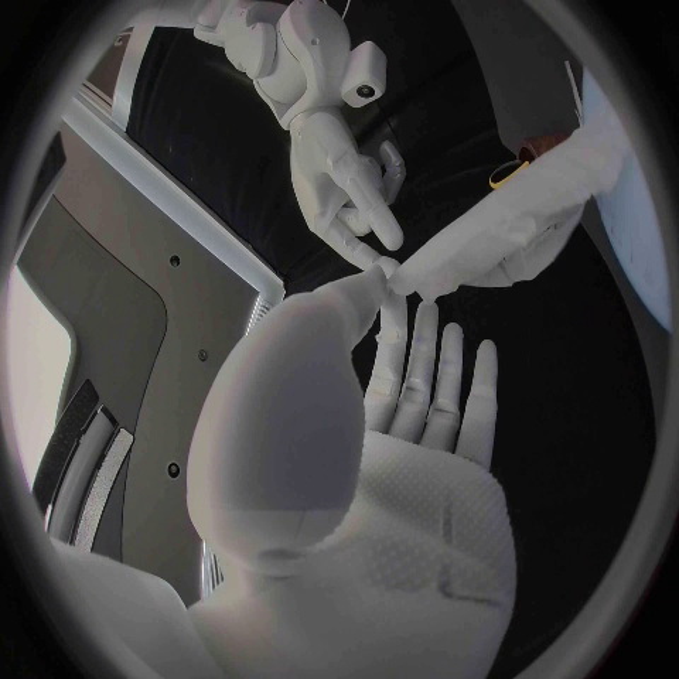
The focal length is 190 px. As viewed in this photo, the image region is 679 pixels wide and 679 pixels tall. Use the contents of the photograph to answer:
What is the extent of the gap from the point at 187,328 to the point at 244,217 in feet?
2.354

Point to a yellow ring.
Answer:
[508,176]

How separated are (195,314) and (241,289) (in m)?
0.353

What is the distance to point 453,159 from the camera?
2.088ft

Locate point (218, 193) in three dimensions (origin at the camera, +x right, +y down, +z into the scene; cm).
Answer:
(-86.0, -82.8, 103.7)

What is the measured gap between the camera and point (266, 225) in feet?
3.784

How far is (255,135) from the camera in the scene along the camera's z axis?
0.762m

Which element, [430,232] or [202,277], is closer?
[430,232]

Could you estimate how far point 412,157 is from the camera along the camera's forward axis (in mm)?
722

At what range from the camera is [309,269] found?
49.93 inches

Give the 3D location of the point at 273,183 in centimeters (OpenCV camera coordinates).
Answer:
(-39.7, -74.0, 94.8)

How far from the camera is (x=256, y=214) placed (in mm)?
1109

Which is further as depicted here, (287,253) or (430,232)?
(287,253)

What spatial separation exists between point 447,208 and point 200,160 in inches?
59.69

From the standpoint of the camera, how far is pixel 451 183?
0.644m

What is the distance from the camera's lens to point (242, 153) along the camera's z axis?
2.748 feet

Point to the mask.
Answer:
[488, 241]

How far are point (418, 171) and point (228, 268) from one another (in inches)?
50.96

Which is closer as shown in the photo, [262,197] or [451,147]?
[451,147]
